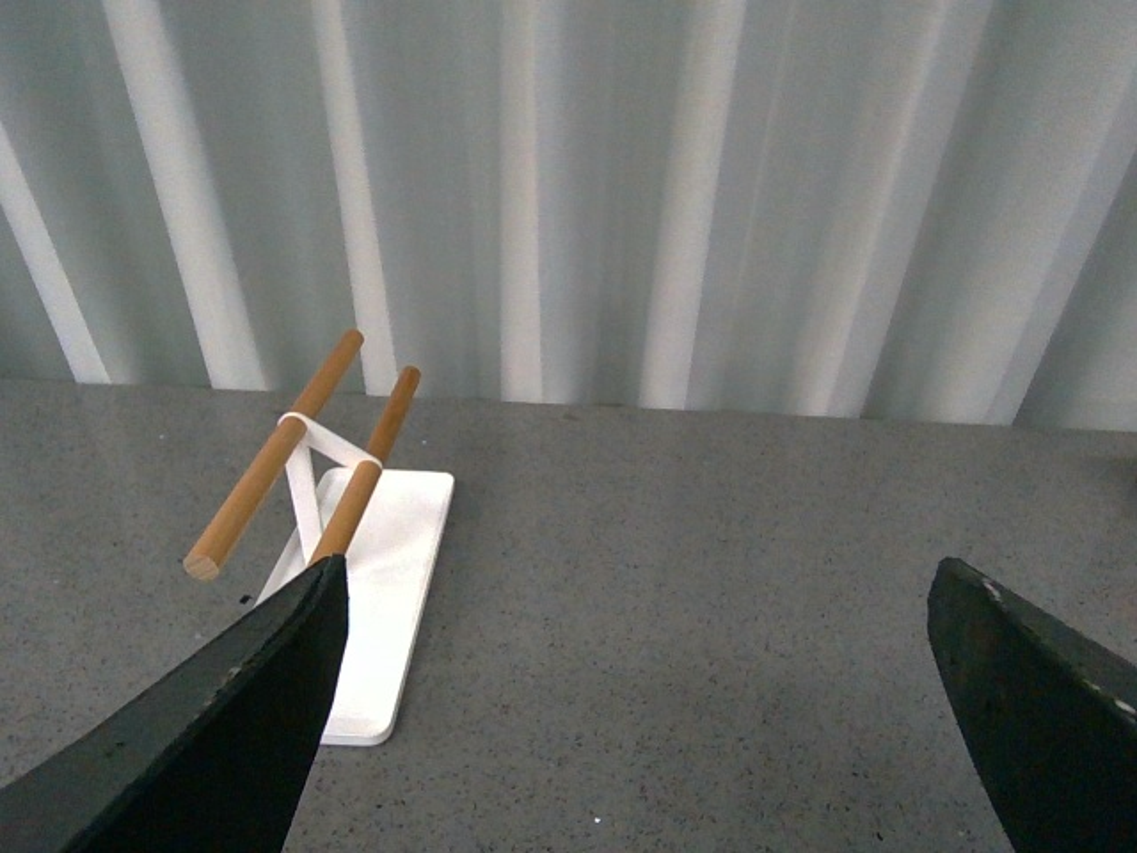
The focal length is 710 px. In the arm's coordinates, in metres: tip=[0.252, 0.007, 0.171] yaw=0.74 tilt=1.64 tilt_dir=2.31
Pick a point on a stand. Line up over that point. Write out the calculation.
Stand: at (382, 587)
Spot straight below the gripper: below the picture
Error right in the picture ≈ -0.126 m
Error up in the picture ≈ 0.297 m
Picture right, in the arm's axes = (cos(yaw), sin(yaw)) = (cos(0.74), sin(0.74)) = (0.738, 0.674)
Picture up, in the arm's axes = (-sin(yaw), cos(yaw)) = (-0.674, 0.738)
Move = error right · picture right + error up · picture up = -0.126 · (0.738, 0.674) + 0.297 · (-0.674, 0.738) = (-0.293, 0.134) m
Target = tip + move = (0.252, 0.007) + (-0.293, 0.134) = (-0.041, 0.141) m
Length of the move = √((-0.293)² + 0.134²) = 0.322 m
Lined up before the move (within 0.02 m)? 0.322 ≥ 0.02, so no
